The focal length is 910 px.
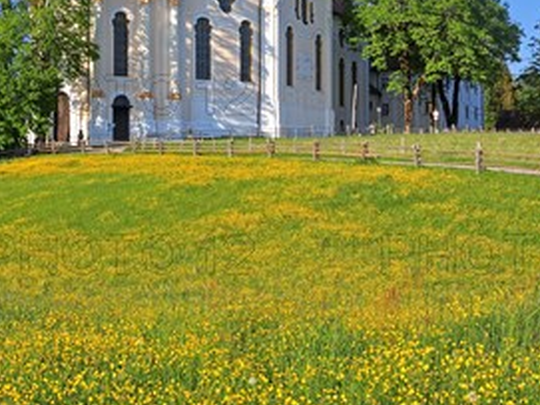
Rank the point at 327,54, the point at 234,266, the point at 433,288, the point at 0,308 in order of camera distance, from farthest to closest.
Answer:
the point at 327,54
the point at 234,266
the point at 433,288
the point at 0,308

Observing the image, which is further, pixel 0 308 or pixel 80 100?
pixel 80 100

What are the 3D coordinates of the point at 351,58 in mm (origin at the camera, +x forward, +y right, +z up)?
(75586, 6705, 11899)

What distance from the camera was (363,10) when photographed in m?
68.2

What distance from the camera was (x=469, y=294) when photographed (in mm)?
17350

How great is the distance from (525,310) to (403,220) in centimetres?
1531

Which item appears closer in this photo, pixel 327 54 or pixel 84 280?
pixel 84 280

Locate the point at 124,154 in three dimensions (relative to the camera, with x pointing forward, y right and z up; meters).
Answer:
(46.32, -7.51, 2.47)

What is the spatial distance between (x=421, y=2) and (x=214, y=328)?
57.5m

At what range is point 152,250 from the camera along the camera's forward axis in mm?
25828

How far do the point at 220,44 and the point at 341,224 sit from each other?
105ft

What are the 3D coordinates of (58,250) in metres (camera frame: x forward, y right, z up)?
(26.20, -6.19, -1.41)

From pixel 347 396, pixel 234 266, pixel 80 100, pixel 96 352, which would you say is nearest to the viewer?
pixel 347 396

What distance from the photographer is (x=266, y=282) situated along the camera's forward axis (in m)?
20.3

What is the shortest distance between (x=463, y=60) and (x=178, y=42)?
21.5 metres

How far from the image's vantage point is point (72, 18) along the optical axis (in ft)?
165

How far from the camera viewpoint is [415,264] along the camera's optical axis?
23122mm

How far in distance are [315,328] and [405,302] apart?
3.34 meters

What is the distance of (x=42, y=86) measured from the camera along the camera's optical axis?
4830cm

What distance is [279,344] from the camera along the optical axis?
12175 mm

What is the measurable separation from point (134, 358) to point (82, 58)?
4231cm

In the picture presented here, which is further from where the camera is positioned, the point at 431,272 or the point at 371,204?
the point at 371,204

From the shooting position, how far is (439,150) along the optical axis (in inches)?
1721
